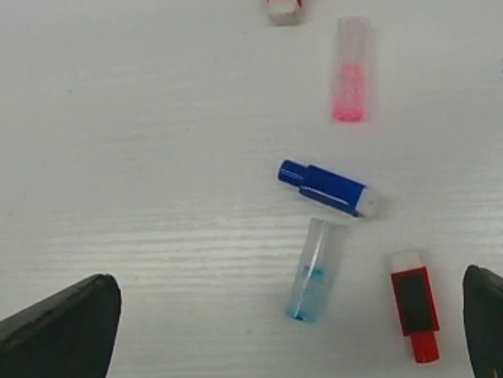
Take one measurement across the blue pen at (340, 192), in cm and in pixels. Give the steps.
Actual size ≈ 3.9 cm
Opposite edges: (280, 169), (376, 207)
Size in pixels = sqrt((376 - 280)^2 + (207 - 169)^2) = 103 px
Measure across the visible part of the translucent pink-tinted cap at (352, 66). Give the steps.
Actual size ≈ 4.1 cm
Opposite edges: (348, 122), (356, 16)
Size in pixels = sqrt((356 - 348)^2 + (122 - 16)^2) = 106 px
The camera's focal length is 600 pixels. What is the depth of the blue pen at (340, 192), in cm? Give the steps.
Distance = focal length * actual size / size in pixels = 600 * 3.9 / 103 = 22.7 cm
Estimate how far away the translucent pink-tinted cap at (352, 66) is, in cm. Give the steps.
Distance = focal length * actual size / size in pixels = 600 * 4.1 / 106 = 23.2 cm
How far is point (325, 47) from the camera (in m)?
0.24
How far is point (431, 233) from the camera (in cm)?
22.5
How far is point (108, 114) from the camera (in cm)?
25.3
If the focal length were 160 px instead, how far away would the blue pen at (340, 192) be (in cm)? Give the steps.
Distance = focal length * actual size / size in pixels = 160 * 3.9 / 103 = 6.1 cm
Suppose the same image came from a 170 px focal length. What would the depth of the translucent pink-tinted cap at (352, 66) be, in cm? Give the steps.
Distance = focal length * actual size / size in pixels = 170 * 4.1 / 106 = 6.6 cm
